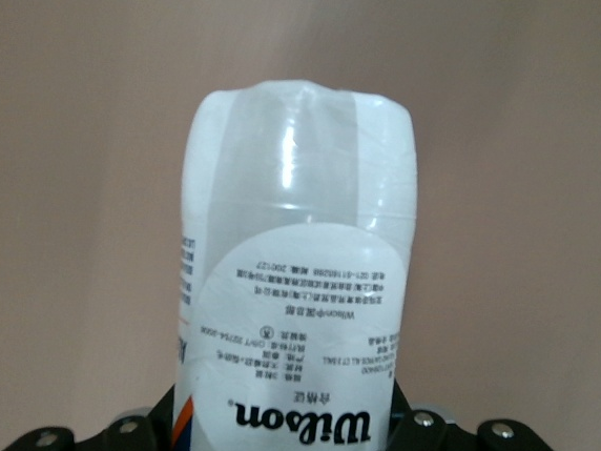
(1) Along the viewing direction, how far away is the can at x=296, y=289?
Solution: 4.0 inches
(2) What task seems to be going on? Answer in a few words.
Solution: gripping or handling an item
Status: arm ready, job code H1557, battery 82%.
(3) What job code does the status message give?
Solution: The job code is H1557.
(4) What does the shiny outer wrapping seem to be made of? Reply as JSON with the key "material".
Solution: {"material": "clear plastic"}
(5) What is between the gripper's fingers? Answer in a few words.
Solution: a white wrapped package
